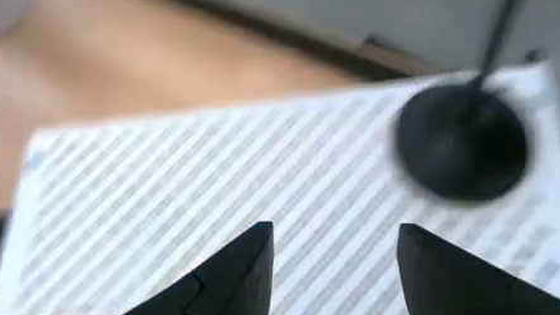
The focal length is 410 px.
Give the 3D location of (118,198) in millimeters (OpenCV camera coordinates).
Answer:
(-95, 25, 246)

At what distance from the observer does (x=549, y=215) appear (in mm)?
184

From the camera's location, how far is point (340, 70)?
0.41 metres

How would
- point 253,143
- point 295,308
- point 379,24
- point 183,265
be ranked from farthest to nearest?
point 379,24 → point 253,143 → point 183,265 → point 295,308

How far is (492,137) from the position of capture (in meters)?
0.20

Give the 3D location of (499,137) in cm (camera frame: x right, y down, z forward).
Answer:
(10.9, -1.0, 19.7)

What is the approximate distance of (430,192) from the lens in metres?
0.20

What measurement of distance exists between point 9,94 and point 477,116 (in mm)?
524

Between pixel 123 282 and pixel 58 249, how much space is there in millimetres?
50

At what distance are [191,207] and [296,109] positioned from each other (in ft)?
0.27

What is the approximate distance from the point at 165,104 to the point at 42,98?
0.16m

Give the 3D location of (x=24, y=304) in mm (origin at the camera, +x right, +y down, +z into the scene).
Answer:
(-143, 82, 232)

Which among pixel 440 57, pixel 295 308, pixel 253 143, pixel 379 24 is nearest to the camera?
pixel 295 308

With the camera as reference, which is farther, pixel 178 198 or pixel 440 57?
pixel 440 57

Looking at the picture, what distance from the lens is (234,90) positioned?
0.43m

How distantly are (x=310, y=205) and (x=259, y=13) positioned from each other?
0.29 m

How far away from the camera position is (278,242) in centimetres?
21.1

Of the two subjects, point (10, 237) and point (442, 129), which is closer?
point (442, 129)

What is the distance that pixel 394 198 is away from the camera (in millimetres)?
205

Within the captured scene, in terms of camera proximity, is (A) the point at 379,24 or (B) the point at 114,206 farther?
(A) the point at 379,24

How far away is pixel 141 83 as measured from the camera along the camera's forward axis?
463mm

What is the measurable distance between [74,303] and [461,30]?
56.36 inches

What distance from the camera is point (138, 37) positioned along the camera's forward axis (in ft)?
1.61
